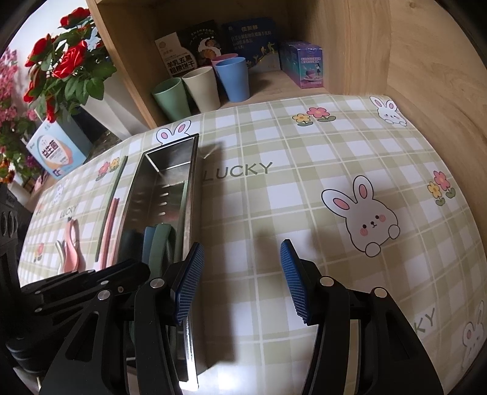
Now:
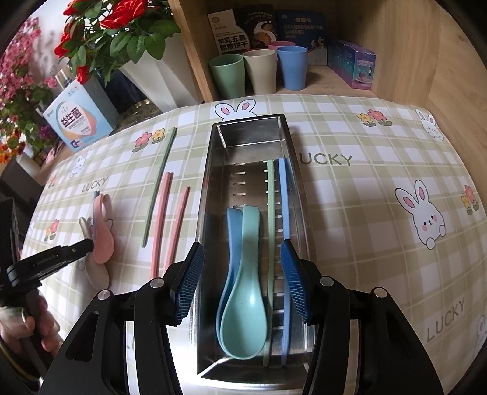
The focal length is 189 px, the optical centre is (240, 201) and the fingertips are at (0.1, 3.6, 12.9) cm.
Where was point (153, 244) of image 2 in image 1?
[101, 259]
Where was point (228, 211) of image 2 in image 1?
[146, 229]
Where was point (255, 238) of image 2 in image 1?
[160, 253]
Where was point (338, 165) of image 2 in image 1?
[253, 174]
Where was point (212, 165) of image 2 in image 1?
[137, 190]
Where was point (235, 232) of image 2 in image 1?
[147, 247]
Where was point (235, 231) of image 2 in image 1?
[147, 246]
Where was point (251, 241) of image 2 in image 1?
[155, 255]
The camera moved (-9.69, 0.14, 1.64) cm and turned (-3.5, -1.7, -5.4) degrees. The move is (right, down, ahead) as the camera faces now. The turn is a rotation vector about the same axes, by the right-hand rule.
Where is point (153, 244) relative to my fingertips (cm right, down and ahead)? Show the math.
Match in image 1: (101, 259)
Lens distortion: too large to triangulate
Estimated depth ≈ 19.9 cm
Right of the camera ≈ -10.1 cm
Down from the camera ≈ 5.0 cm
From the fingertips = (right, down, depth) - fingertips = (-10.1, 5.0, 19.9) - (0.1, 3.6, 12.9) = (-10.2, 1.4, 7.0) cm
Between the fingers? no
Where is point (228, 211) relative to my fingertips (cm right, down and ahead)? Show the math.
Match in image 1: (146, 229)
Lens distortion: too large to triangulate
Estimated depth ≈ 19.0 cm
Right of the camera = (x - centre x) × depth / focal length = (228 - 240) × 19.0 / 189 = -1.2 cm
Down from the camera = (y - centre y) × depth / focal length = (211 - 201) × 19.0 / 189 = 1.0 cm
From the fingertips = (right, down, depth) - fingertips = (-1.2, 1.0, 19.0) - (0.1, 3.6, 12.9) = (-1.3, -2.6, 6.1) cm
Between the fingers? no
